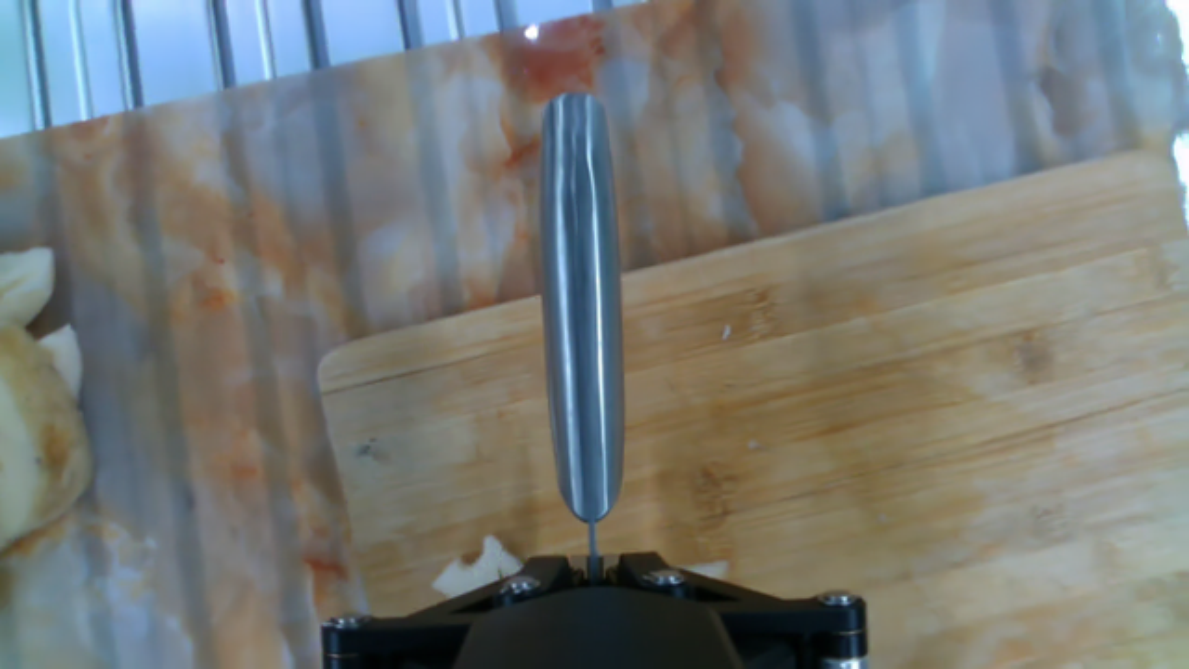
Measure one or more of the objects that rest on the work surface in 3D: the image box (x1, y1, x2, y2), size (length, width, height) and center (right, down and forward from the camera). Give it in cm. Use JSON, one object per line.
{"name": "peeled potato", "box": [37, 325, 84, 400], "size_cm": [2.6, 1.1, 1.9], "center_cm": [-20.8, 1.1, 34.1]}

